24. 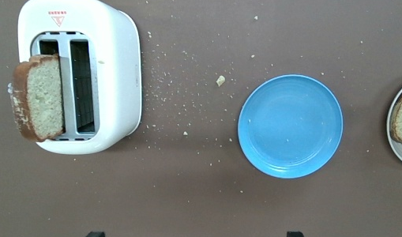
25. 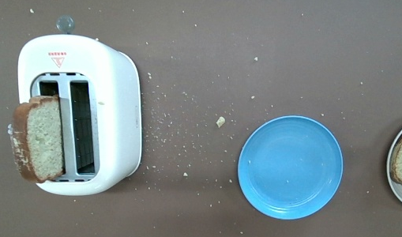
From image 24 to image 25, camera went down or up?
up
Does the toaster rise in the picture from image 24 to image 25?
no
